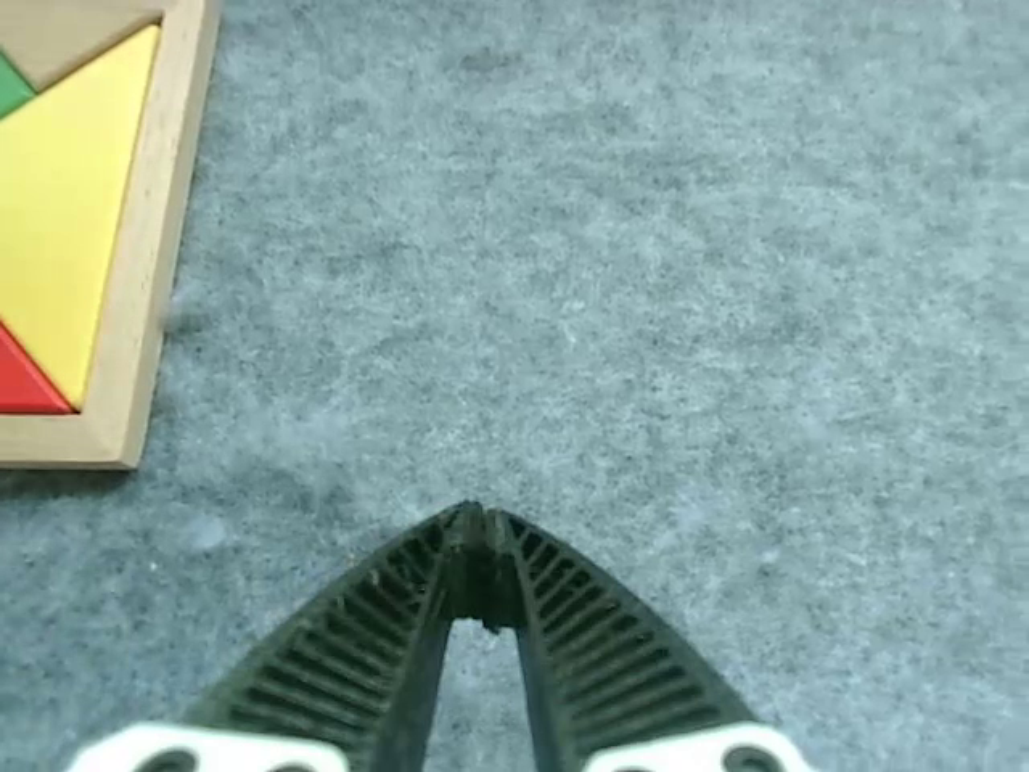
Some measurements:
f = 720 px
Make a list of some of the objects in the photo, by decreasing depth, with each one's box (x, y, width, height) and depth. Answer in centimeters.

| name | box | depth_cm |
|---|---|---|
| wooden puzzle tray | [0, 0, 219, 470] | 16.7 |
| yellow triangle block | [0, 26, 159, 383] | 16.2 |
| red triangle block | [0, 323, 72, 92] | 14.6 |

